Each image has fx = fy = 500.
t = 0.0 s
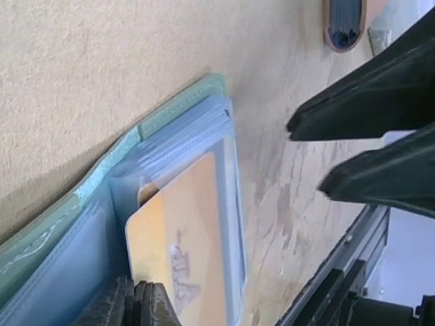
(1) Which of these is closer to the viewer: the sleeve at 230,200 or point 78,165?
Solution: Point 78,165
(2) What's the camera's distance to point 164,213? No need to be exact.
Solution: Around 15 centimetres
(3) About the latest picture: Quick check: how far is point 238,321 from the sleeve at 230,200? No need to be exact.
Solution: Around 6 centimetres
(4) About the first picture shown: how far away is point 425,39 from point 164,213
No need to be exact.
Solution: Around 12 centimetres
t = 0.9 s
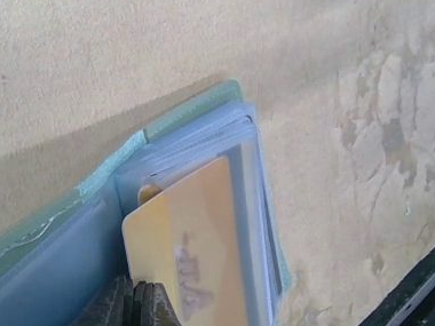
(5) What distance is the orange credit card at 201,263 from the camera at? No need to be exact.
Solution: Around 17 centimetres
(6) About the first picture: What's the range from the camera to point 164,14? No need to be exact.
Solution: Around 18 centimetres
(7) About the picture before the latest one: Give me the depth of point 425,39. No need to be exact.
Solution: Around 20 centimetres
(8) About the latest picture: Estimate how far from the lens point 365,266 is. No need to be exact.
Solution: Around 29 centimetres
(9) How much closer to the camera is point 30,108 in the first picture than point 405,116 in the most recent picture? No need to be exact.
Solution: 20 centimetres
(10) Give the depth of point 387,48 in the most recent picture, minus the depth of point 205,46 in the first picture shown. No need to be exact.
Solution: 10 centimetres
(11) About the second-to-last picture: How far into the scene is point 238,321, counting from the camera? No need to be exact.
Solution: Around 21 centimetres
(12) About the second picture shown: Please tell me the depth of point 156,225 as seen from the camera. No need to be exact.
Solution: Around 15 centimetres
